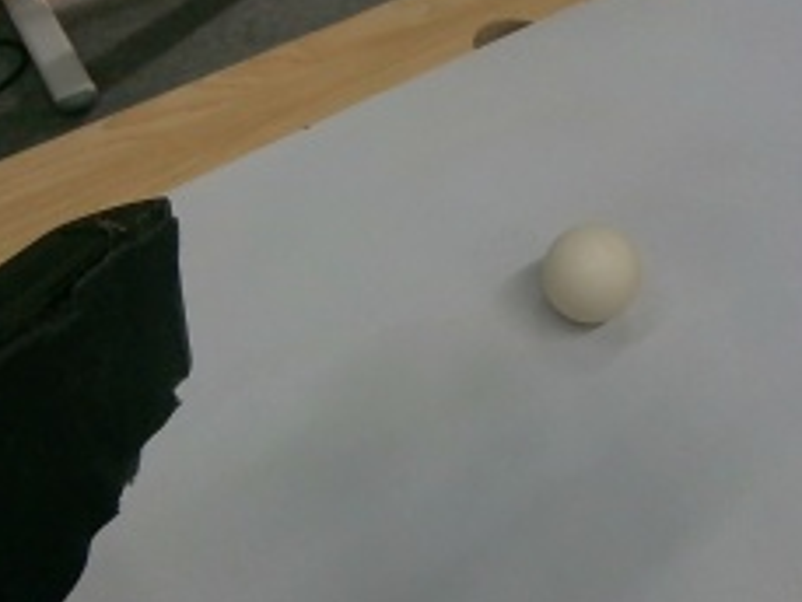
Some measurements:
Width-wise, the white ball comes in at 4 centimeters.
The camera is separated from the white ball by 30 centimeters.
